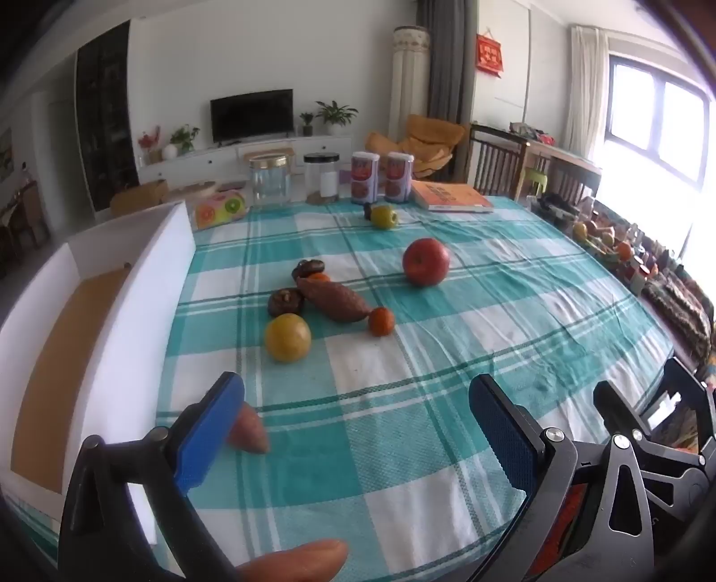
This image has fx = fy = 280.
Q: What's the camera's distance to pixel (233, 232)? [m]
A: Around 0.507 meters.
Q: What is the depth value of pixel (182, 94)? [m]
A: I'd say 1.836 meters.
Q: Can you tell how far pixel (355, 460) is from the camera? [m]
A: Its depth is about 0.201 meters.
